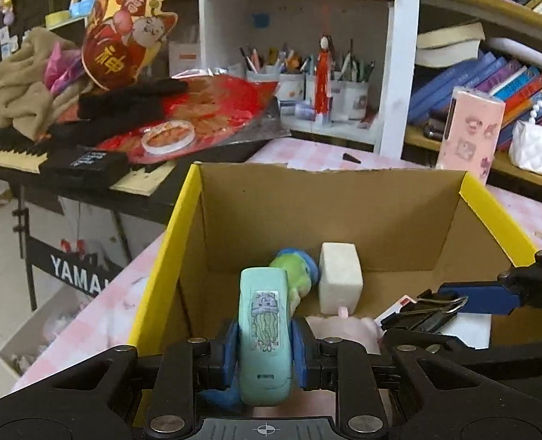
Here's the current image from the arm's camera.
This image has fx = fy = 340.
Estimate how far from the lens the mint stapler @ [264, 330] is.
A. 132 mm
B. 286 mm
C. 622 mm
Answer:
A
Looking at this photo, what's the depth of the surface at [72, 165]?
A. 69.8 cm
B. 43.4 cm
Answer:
B
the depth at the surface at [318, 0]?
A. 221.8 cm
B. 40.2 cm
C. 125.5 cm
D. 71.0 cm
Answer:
D
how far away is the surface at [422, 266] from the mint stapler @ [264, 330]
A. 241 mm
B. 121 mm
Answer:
A
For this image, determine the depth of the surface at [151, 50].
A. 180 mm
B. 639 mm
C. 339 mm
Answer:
B
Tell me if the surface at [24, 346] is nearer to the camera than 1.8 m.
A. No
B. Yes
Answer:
B
